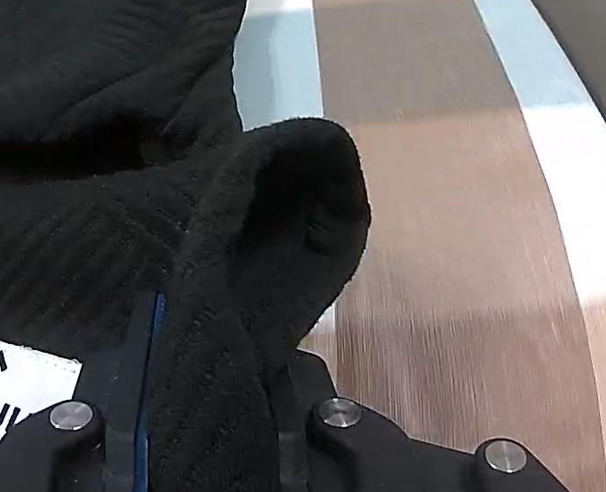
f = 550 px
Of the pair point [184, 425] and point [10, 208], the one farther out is point [10, 208].
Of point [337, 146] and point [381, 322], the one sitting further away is point [381, 322].
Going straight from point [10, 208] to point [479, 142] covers 16 cm.
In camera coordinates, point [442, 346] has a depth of 14 cm.
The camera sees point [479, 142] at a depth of 18 cm.
